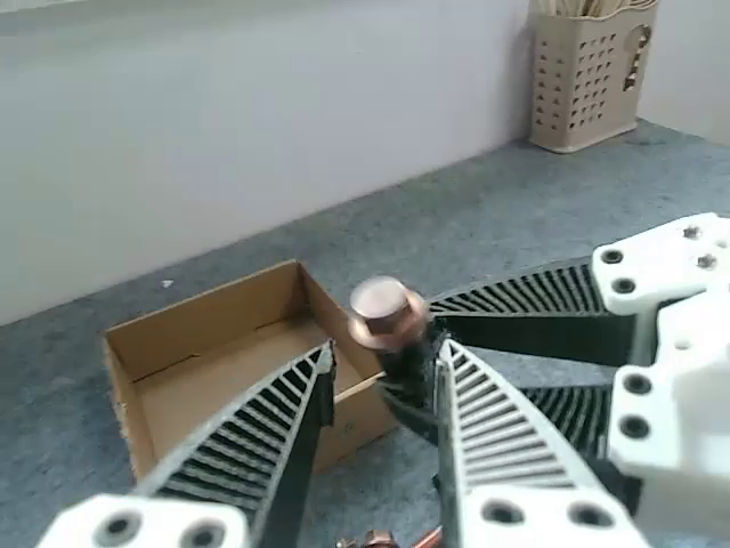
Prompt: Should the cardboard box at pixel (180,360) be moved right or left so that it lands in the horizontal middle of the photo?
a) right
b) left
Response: a

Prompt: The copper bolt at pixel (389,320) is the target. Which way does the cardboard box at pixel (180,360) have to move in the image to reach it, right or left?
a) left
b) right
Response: b

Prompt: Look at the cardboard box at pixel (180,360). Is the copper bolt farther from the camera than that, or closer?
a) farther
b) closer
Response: b

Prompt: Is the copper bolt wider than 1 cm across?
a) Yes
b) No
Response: a

